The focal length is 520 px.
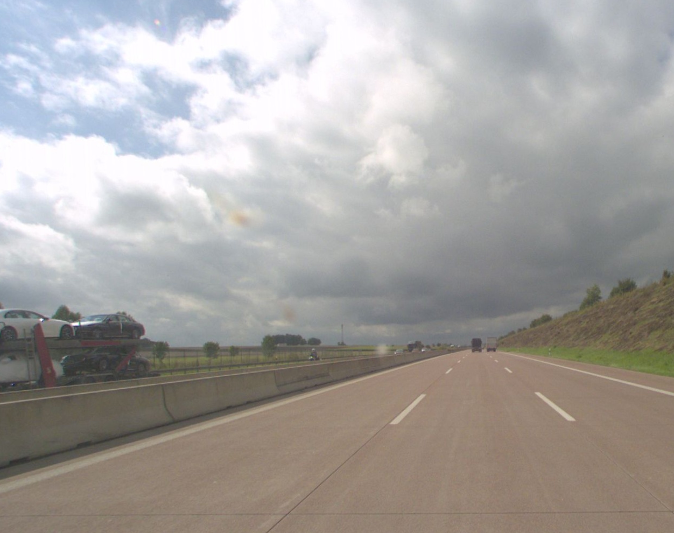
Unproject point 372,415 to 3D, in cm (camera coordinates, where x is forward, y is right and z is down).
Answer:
(1126, 83, 320)

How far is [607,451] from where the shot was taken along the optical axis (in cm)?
628

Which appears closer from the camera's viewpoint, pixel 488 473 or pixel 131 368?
pixel 488 473

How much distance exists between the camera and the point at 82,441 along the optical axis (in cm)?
916

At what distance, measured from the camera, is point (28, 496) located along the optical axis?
622 centimetres

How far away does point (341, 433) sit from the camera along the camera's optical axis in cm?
919

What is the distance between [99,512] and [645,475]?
5526 mm

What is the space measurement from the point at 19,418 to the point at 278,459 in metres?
3.70

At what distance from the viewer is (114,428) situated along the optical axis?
9.98m

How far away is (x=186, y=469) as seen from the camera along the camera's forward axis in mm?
7002

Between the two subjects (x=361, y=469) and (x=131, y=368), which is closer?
(x=361, y=469)

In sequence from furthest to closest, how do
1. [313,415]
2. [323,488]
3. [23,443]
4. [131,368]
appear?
[131,368] > [313,415] > [23,443] > [323,488]

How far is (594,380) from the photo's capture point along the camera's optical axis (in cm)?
1874

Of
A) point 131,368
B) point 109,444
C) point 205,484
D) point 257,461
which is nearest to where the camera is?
point 205,484

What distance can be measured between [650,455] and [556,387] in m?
10.7

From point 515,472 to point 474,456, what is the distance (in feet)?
3.31

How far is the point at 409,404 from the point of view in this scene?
43.1 feet

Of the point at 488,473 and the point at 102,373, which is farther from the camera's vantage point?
the point at 102,373

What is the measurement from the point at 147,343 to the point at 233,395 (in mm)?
19334

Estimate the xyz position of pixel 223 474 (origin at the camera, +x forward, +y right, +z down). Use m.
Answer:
(6.57, -1.31, 2.50)

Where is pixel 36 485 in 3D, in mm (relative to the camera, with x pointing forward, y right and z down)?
(6715, -3291, 2522)

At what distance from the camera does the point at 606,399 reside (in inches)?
482

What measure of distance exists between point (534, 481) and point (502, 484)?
393 millimetres
